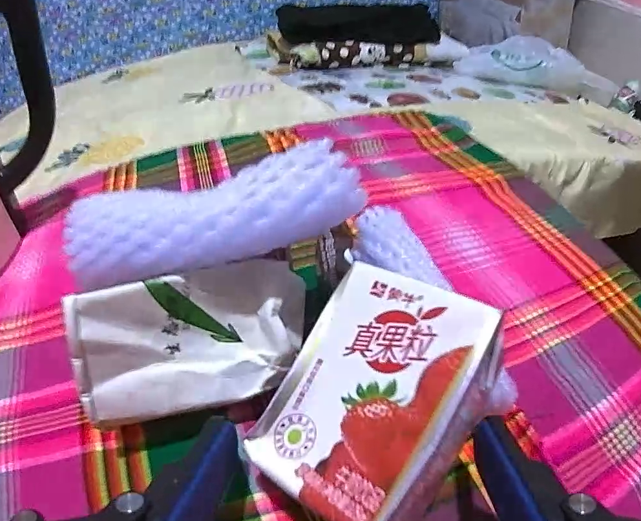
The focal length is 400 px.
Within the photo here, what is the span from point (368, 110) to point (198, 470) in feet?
2.062

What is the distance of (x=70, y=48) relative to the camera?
904 mm

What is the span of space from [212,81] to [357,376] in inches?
35.68

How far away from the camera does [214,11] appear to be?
3.364 ft

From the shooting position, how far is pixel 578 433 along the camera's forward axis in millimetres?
126

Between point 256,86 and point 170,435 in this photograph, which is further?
point 256,86

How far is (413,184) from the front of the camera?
0.884ft

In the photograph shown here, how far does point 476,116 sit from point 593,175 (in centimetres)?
22.9

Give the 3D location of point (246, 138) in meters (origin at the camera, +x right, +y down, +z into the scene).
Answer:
(-0.063, -0.105, 0.324)

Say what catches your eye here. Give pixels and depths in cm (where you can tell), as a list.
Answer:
- longer foam net (211,216)
- strawberry milk carton (379,390): 9.8 cm
- white foam net (399,248)
- crumpled paper bag (179,345): 12.6 cm

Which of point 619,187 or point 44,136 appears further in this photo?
point 619,187

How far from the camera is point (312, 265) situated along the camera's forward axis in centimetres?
20.5

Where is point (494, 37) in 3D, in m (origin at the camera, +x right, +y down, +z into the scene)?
(0.523, -0.729, 1.033)

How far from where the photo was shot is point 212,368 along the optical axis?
0.129 m

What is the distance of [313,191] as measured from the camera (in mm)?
120

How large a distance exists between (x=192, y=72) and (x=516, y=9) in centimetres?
92.2

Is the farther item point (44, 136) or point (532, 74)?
point (532, 74)

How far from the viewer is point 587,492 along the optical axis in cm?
10.5
